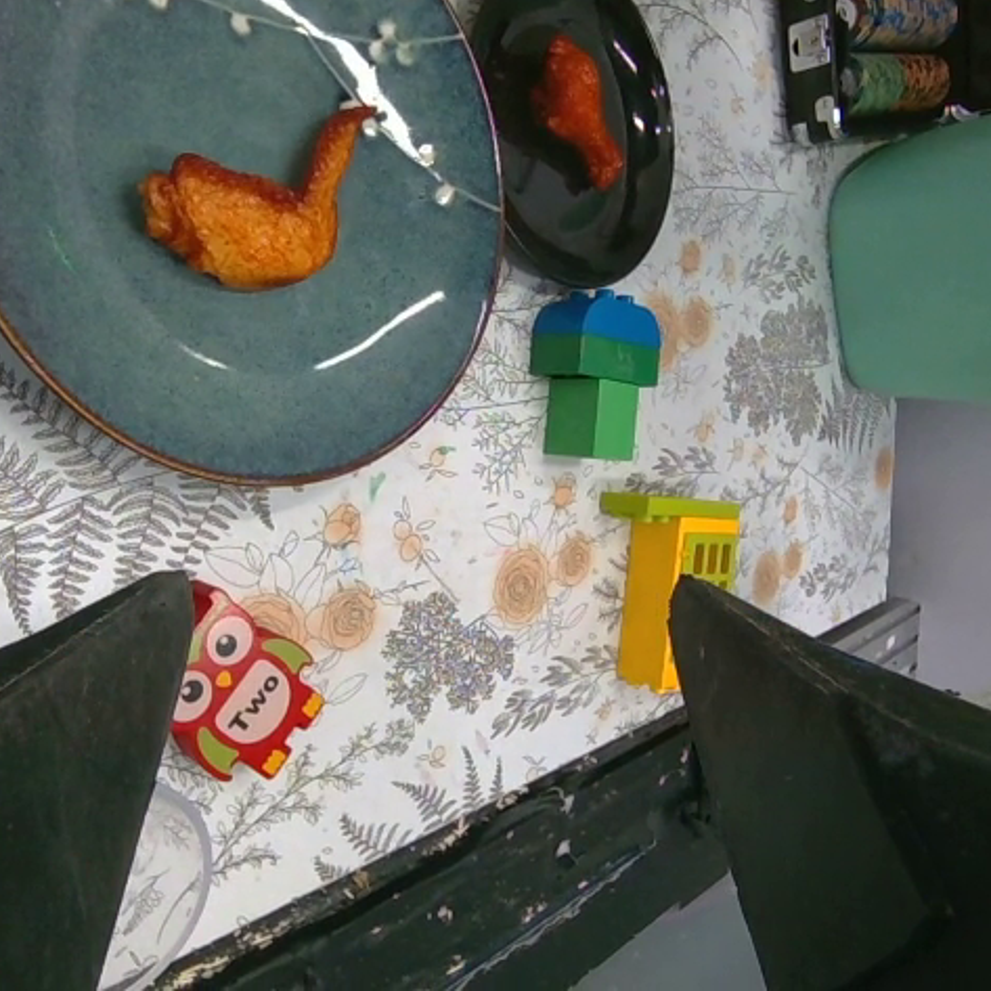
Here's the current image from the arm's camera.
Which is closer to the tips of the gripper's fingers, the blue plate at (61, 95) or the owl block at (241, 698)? The owl block.
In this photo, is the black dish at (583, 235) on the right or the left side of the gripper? Right.
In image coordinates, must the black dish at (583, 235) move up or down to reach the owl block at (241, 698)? Down.
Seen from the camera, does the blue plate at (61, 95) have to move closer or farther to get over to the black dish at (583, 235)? Farther.
